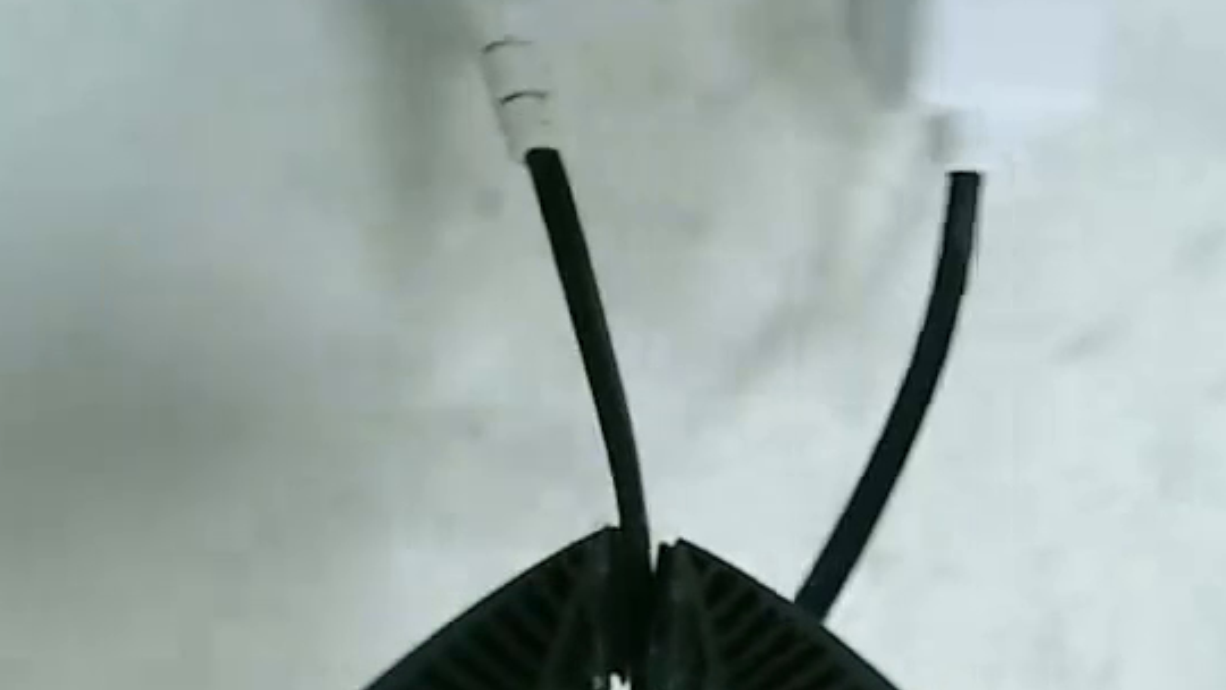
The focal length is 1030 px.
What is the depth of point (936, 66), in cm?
15.0
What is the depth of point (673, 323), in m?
0.168
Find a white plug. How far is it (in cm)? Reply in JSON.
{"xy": [981, 7], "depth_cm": 14.9}
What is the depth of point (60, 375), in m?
0.159
